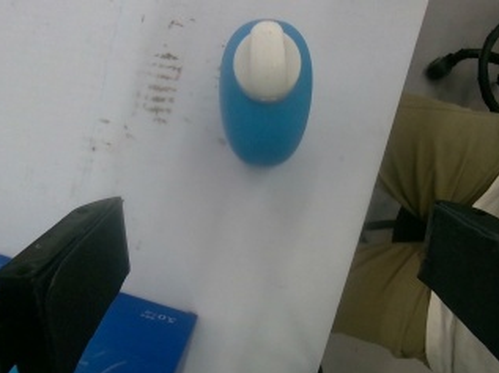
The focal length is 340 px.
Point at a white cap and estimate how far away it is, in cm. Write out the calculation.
Location: (268, 59)
Endpoints: (244, 40), (292, 88)
Span in pixels = sqrt((292 - 244)^2 + (88 - 40)^2) = 68 px
Real span: about 3.2 cm
Distance = focal length * real span / span in pixels = 340 * 3.2 / 68 = 16.0 cm
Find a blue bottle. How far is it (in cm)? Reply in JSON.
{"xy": [265, 82], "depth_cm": 16.3}
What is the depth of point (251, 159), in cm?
20.8
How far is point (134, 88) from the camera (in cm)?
35.6
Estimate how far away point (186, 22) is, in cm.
35.0
